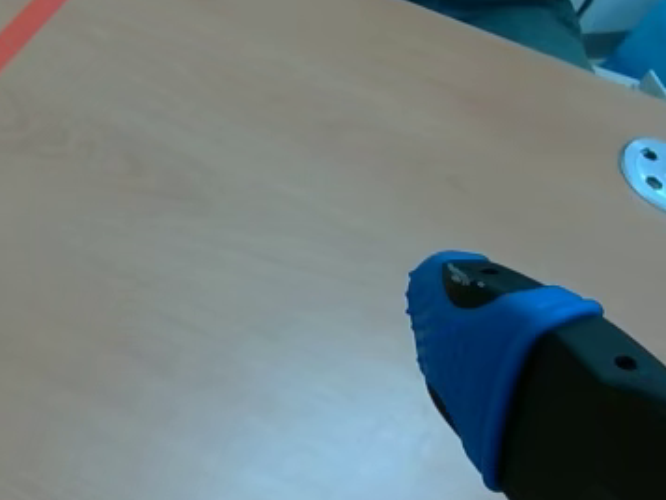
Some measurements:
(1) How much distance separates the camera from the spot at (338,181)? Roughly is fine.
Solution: about 0.48 m
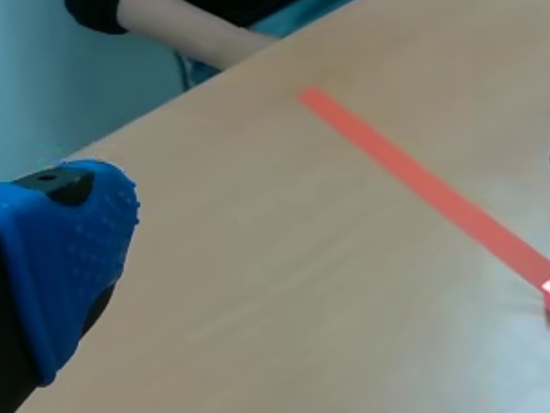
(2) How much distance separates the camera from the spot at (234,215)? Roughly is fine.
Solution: about 0.53 m
